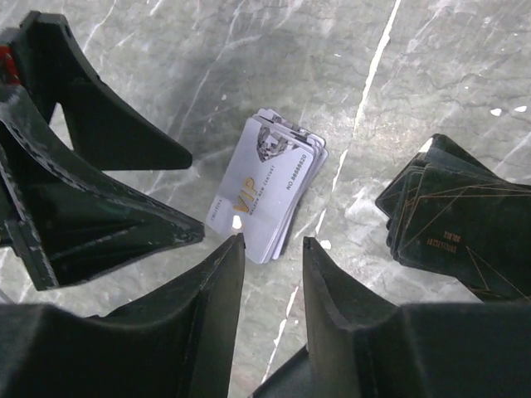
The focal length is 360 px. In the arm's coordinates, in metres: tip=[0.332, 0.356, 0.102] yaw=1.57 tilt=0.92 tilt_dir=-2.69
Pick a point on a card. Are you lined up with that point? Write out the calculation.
Card: at (519, 240)
Where the gripper would land, going straight down: (348, 217)
Error right in the picture ≈ 0.091 m
Error up in the picture ≈ -0.006 m
Picture right, in the arm's axes = (cos(yaw), sin(yaw)) = (cos(1.57), sin(1.57)) = (0.001, 1.000)
Picture up, in the arm's axes = (-sin(yaw), cos(yaw)) = (-1.000, 0.001)
Move = error right × picture right + error up × picture up = 0.091 × (0.001, 1.000) + (-0.006) × (-1.000, 0.001) = (0.006, 0.091) m
New position = tip + move = (0.332, 0.356) + (0.006, 0.091) = (0.338, 0.447) m
Length of the move = √(0.006² + 0.091²) = 0.091 m
Lined up (within 0.02 m)? 0.091 ≥ 0.02, so no
